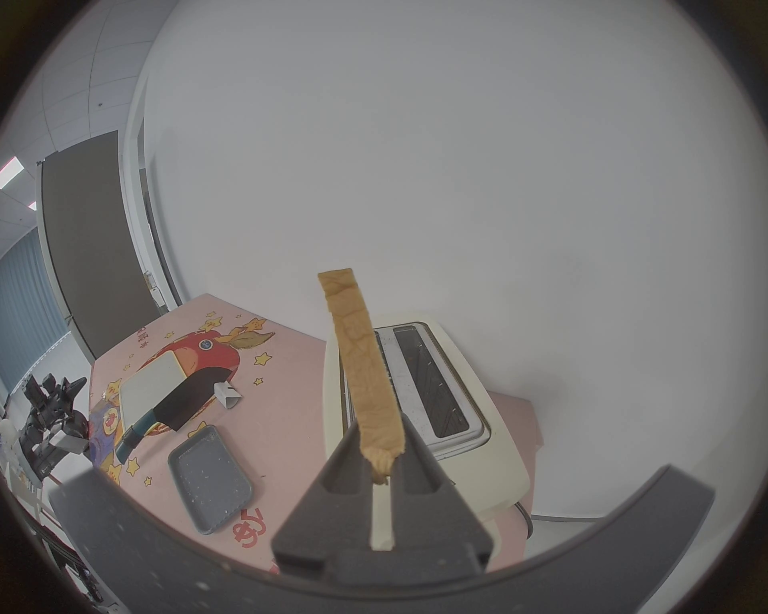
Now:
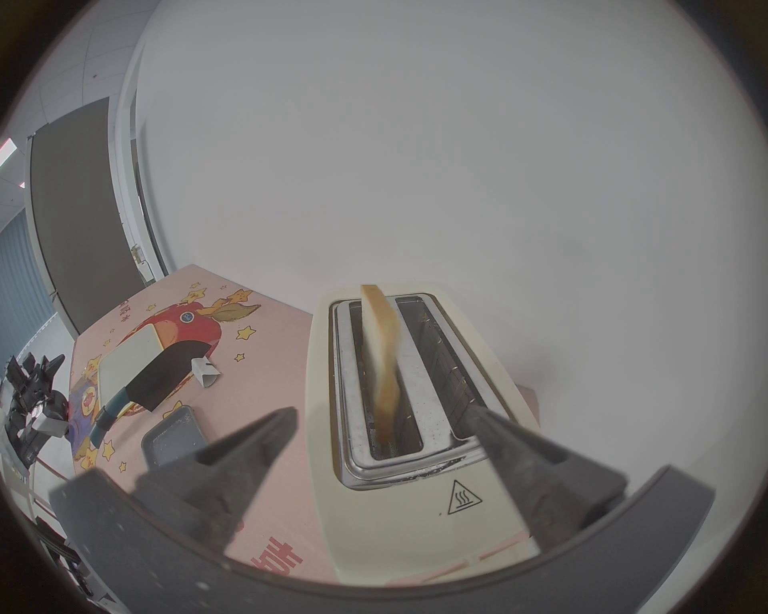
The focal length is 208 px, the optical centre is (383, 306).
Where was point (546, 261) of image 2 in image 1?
[525, 285]
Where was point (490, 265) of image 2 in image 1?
[476, 292]
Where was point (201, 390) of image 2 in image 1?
[223, 411]
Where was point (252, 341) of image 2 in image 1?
[269, 366]
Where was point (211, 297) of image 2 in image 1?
[227, 325]
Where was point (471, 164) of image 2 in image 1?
[452, 208]
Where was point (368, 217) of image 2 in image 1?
[368, 256]
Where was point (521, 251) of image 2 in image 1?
[502, 278]
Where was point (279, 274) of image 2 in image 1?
[291, 304]
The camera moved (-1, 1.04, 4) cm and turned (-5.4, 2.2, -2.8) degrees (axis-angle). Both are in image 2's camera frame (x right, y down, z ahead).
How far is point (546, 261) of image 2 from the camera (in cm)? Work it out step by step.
Match in image 1: (525, 285)
Lens distortion: too large to triangulate
Depth ≈ 19.1 cm
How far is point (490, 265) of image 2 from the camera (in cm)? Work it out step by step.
Match in image 1: (476, 292)
Lens distortion: too large to triangulate
Depth ≈ 22.0 cm
